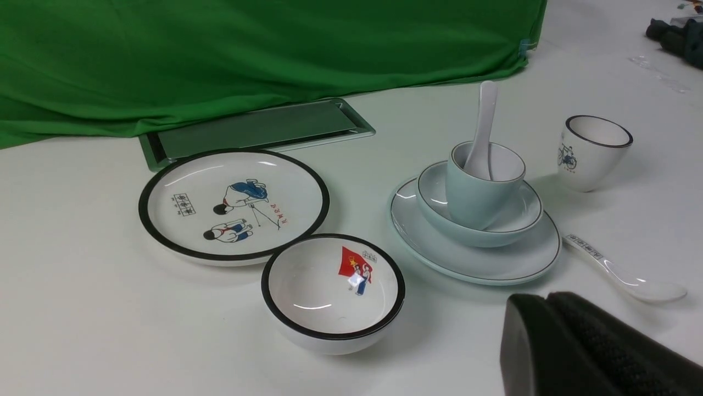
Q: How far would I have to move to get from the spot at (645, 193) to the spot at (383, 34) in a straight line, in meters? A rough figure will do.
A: around 0.43 m
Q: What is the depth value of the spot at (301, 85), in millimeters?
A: around 736 mm
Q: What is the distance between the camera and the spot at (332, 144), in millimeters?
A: around 664 mm
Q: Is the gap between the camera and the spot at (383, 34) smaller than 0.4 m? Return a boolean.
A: false
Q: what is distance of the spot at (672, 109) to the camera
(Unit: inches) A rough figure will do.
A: around 34 in
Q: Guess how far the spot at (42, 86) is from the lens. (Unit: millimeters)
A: around 582 mm
